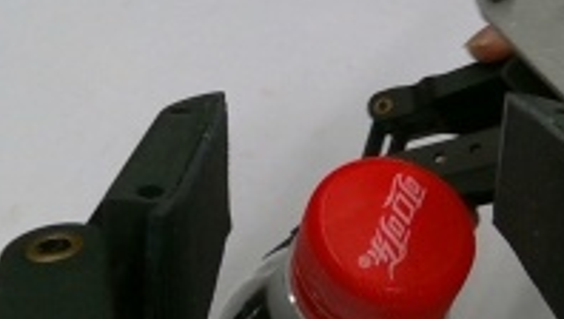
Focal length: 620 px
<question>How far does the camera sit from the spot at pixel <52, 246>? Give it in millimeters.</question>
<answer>75 mm.</answer>
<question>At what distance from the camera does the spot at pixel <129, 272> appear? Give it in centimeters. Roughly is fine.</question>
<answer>8 cm.</answer>
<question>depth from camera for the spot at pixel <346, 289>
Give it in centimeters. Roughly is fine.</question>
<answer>9 cm.</answer>
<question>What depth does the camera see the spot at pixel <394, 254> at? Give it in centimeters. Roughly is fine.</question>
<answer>9 cm.</answer>
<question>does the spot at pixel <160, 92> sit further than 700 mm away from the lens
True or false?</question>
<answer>False.</answer>
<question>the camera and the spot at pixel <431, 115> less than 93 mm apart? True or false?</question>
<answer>False.</answer>
